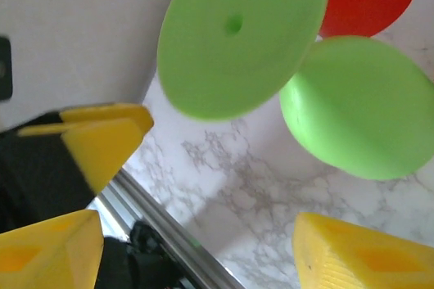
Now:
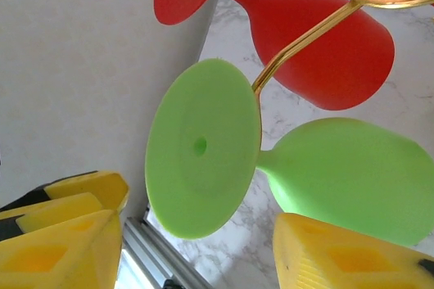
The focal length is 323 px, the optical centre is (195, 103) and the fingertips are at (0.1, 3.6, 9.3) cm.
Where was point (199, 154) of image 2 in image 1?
[231, 33]
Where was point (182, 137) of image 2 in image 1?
[208, 14]
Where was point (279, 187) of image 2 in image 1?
[297, 95]
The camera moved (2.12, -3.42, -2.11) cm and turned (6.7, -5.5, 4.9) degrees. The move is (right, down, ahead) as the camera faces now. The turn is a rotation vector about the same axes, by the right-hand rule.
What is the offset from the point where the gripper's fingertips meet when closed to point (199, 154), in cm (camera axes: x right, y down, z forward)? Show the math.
Same point in image 1: (231, 33)
Lens distortion: small
Corrected for the turn = (231, 33) rotated by (-6.7, 5.5, -4.9) degrees = (257, 67)
Parallax in y = 67 − 154 = -87 px
Pixels from centre = 67 − 103 = -36 px
Depth = (focal length × move down − pixels from centre × move ahead) / parallax = (323 × (-3.42) − (-36) × (-2.11)) / (-87) = (-1104.66 − 75.96) / (-87) = -1180.62 / (-87) = 13.6 cm
Right of the camera = (x − centre x) × depth / focal length = (199 − 195) × 13.6 / 323 = 0.2 cm
Down from the camera = (y − centre y) × depth / focal length = (154 − 103) × 13.6 / 323 = 2.1 cm
Offset = (right, down, depth) − fingertips = (0.2, 2.1, 13.6) − (0.1, 3.6, 9.3) = (0.1, -1.5, 4.3) cm
Between the fingers? no
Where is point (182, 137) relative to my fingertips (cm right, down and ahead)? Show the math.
Same point in image 1: (208, 14)
Lens distortion: small
Corrected for the turn = (208, 14) rotated by (-6.7, 5.5, -4.9) degrees = (233, 51)
Parallax in y = 51 − 137 = -86 px
Pixels from centre = 51 − 103 = -52 px
Depth = (focal length × move down − pixels from centre × move ahead) / parallax = (323 × (-3.42) − (-52) × (-2.11)) / (-86) = (-1104.66 − 109.72) / (-86) = -1214.38 / (-86) = 14.1 cm
Right of the camera = (x − centre x) × depth / focal length = (182 − 195) × 14.1 / 323 = -0.6 cm
Down from the camera = (y − centre y) × depth / focal length = (137 − 103) × 14.1 / 323 = 1.5 cm
Offset = (right, down, depth) − fingertips = (-0.6, 1.5, 14.1) − (0.1, 3.6, 9.3) = (-0.7, -2.1, 4.8) cm
Between the fingers? no
